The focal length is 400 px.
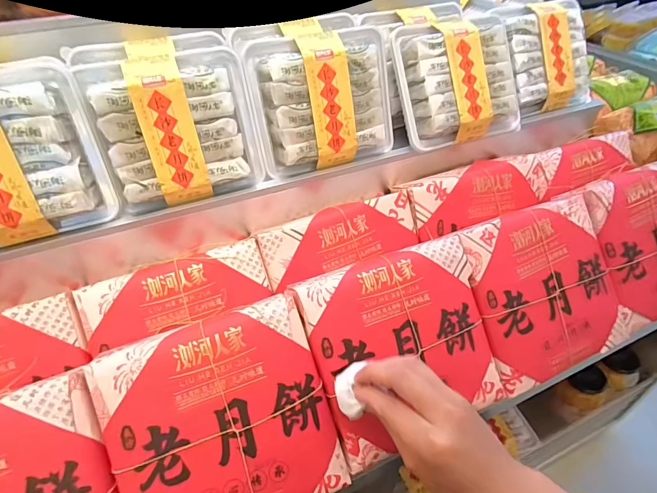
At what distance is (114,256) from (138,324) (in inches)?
3.79

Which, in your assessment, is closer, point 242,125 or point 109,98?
point 109,98

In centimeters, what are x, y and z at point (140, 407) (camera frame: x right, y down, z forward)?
(-15.7, 13.5, 33.4)

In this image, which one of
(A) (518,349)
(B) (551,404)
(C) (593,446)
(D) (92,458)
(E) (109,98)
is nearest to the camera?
(D) (92,458)

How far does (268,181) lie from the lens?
18.72 inches

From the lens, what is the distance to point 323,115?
45.2 cm

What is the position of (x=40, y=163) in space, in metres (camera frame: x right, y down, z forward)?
(-0.267, -0.077, 0.369)

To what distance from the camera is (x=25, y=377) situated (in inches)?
14.67

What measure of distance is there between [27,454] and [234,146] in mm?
325

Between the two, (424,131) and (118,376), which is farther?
(424,131)

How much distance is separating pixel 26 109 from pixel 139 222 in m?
0.139

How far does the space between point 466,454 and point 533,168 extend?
40.2 cm

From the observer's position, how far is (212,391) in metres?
0.350

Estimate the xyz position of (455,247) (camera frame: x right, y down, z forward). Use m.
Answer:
(0.139, 0.001, 0.435)

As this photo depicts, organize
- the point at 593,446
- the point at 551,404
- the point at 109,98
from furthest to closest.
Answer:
the point at 593,446 > the point at 551,404 > the point at 109,98

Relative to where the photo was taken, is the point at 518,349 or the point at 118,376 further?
the point at 518,349

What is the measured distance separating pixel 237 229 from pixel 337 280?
16.4cm

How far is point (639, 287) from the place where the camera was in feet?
1.653

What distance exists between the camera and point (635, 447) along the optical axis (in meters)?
1.256

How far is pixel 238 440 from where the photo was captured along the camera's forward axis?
0.351 m

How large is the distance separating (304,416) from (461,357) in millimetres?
176

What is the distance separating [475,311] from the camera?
43.4 centimetres

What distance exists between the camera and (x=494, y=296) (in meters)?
0.440
